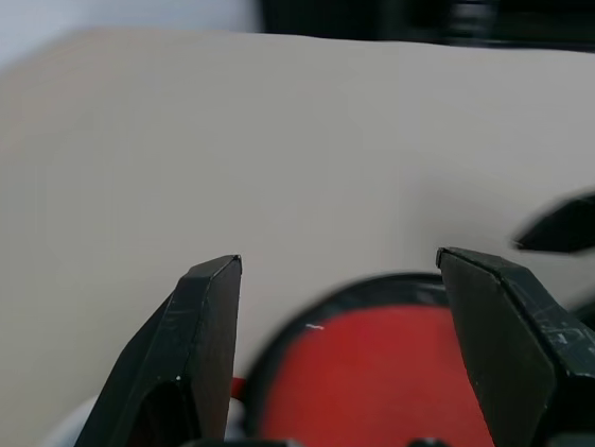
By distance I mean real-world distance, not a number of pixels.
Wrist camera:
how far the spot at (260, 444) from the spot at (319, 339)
16.8 centimeters
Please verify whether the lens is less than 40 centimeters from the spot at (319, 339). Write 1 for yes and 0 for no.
1
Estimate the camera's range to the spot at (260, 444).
5.2 centimeters
